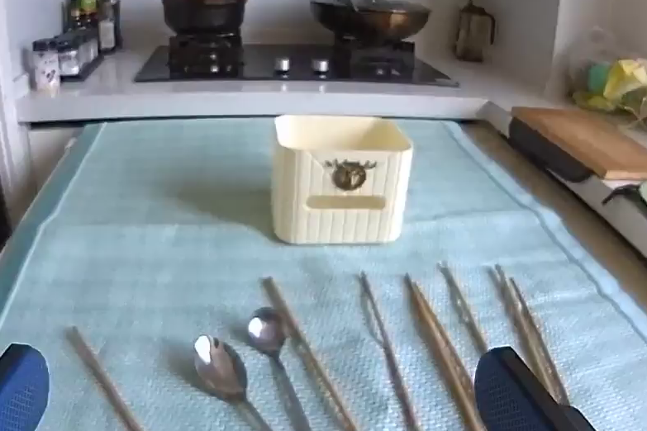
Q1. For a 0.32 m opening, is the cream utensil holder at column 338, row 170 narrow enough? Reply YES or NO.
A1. YES.

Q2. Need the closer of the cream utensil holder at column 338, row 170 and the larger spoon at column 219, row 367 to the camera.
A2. larger spoon

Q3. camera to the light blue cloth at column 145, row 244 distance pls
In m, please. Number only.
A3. 0.629

